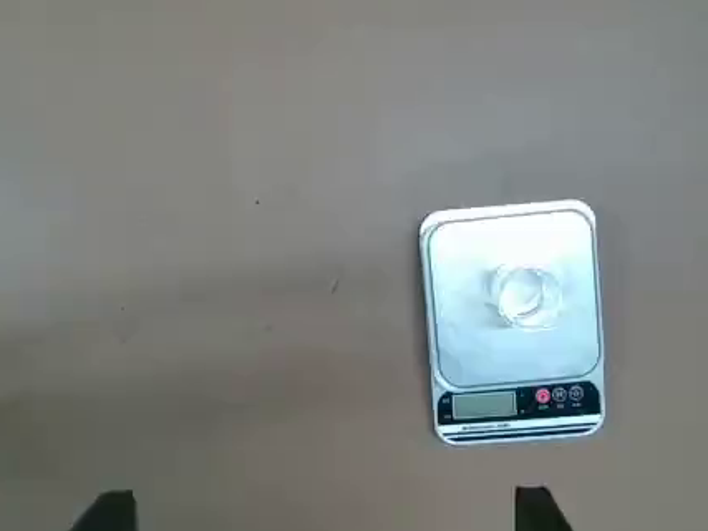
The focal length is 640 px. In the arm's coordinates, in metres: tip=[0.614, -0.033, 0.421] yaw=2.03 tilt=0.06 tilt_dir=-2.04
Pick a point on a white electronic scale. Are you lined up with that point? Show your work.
White electronic scale: pixel (450, 301)
Spot straight below the gripper: (375, 296)
Error right in the image: about 0.063 m
Error up in the image: about -0.001 m
Image right, in the arm's axes = (cos(yaw), sin(yaw)) = (cos(2.03), sin(2.03)) = (-0.443, 0.896)
Image up, in the arm's axes = (-sin(yaw), cos(yaw)) = (-0.896, -0.443)
Move = error right * image right + error up * image up = 0.063 * (-0.443, 0.896) + (-0.001) * (-0.896, -0.443) = (-0.027, 0.057) m
Goal = tip + move = (0.614, -0.033) + (-0.027, 0.057) = (0.587, 0.024) m
Length of the move = sqrt((-0.027)^2 + 0.057^2) = 0.063 m
Lined up (within 0.02 m)? 0.063 >= 0.02, so no
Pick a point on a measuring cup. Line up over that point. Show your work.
Measuring cup: pixel (524, 294)
Spot straight below the gripper: (375, 296)
Error right in the image: about 0.124 m
Error up in the image: about 0.005 m
Image right, in the arm's axes = (cos(yaw), sin(yaw)) = (cos(2.03), sin(2.03)) = (-0.443, 0.896)
Image up, in the arm's axes = (-sin(yaw), cos(yaw)) = (-0.896, -0.443)
Move = error right * image right + error up * image up = 0.124 * (-0.443, 0.896) + 0.005 * (-0.896, -0.443) = (-0.059, 0.109) m
Goal = tip + move = (0.614, -0.033) + (-0.059, 0.109) = (0.555, 0.076) m
Length of the move = sqrt((-0.059)^2 + 0.109^2) = 0.124 m
Lined up to begin with (within 0.02 m)? 0.124 >= 0.02, so no
